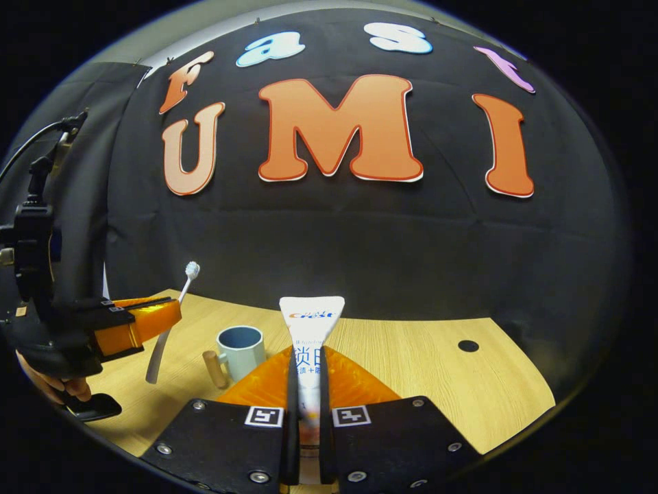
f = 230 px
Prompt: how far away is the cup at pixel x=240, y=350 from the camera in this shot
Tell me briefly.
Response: Roughly 25.0 cm from the viewpoint.

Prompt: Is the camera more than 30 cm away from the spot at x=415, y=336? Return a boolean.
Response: true

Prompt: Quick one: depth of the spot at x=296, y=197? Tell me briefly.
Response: Looks like 47.5 cm.

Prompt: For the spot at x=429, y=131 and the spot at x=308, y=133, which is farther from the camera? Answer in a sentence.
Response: The spot at x=308, y=133 is more distant.

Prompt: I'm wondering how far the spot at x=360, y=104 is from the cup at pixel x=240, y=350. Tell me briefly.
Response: Roughly 55.6 cm in a straight line.

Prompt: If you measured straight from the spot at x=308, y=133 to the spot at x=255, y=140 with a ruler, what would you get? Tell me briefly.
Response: Best guess: 13.6 cm.

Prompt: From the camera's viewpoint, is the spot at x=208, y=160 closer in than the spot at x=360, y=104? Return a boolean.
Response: false

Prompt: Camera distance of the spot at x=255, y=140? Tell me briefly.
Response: 45.3 cm or so.

